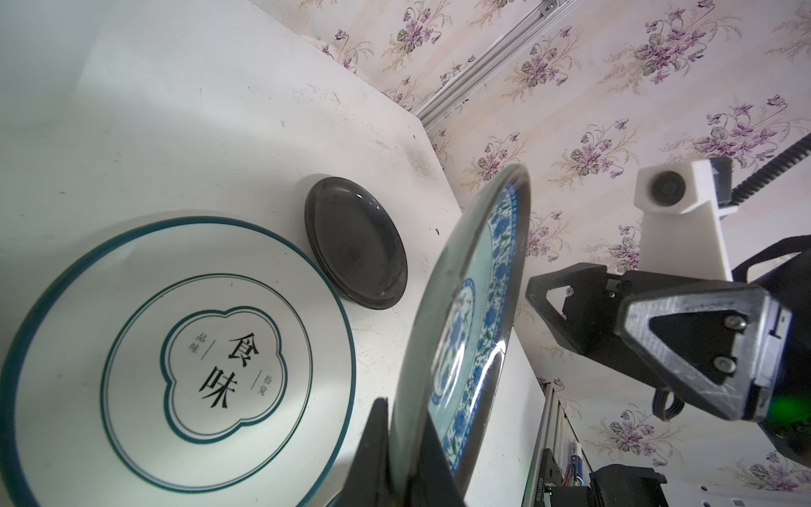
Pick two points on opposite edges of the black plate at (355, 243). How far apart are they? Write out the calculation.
Physical size ≈ 14.6 cm
Edges: (314, 185), (397, 302)
Size in pixels = √((397 - 314)² + (302 - 185)²) = 143 px
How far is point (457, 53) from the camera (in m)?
0.673
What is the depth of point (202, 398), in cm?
16.1
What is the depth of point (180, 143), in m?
0.218
